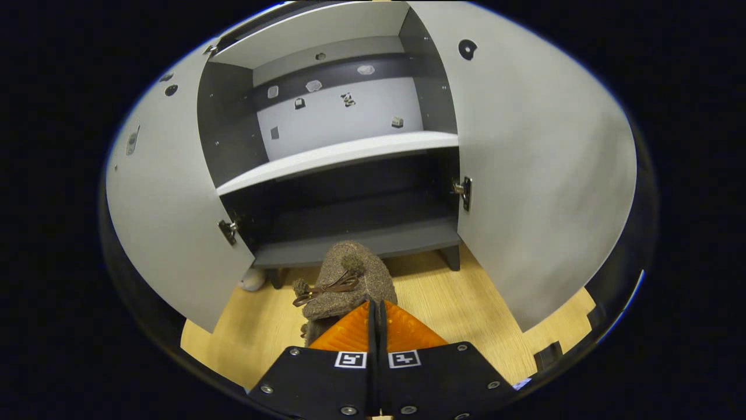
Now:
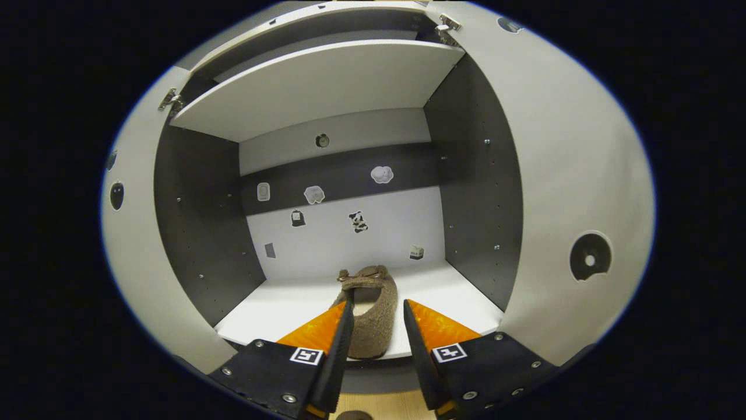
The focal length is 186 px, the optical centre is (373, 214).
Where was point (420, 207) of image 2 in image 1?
[398, 89]
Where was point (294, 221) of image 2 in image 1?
[296, 106]
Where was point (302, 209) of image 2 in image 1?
[303, 96]
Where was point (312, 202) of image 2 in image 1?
[312, 90]
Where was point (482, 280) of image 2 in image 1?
[444, 122]
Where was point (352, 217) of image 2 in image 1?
[343, 96]
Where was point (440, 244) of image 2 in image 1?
[417, 116]
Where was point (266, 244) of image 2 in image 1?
[271, 129]
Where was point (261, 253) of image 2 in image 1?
[267, 138]
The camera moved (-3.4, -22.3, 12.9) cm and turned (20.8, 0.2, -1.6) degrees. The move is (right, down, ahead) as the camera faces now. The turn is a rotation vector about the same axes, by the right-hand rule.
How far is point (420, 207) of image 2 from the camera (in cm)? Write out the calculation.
In image 1: (398, 89)
Lens distortion: too large to triangulate
Estimated depth ≈ 44.5 cm
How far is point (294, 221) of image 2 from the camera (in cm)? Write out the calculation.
In image 1: (296, 106)
Lens distortion: too large to triangulate
Estimated depth ≈ 44.0 cm
